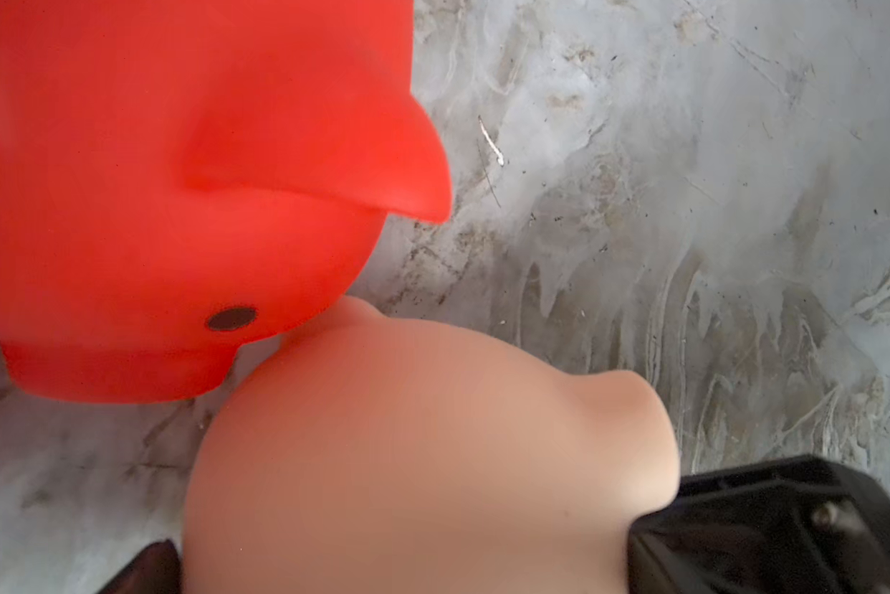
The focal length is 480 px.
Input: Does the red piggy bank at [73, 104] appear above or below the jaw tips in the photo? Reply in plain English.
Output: In the photo, the red piggy bank at [73, 104] is above the jaw tips.
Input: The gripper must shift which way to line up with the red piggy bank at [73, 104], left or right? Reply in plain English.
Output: Hmm, left.
